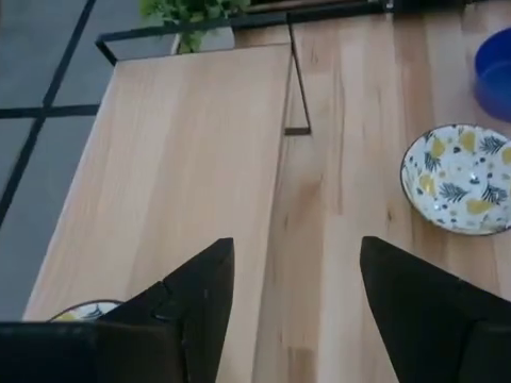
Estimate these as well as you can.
The approach depth from the fingertips to the patterned bowl near x=468, y=178 is about 27.5 cm.
Centering the tool tip on the patterned bowl near x=468, y=178 calls for a sideways translation of 21.4 cm to the right.
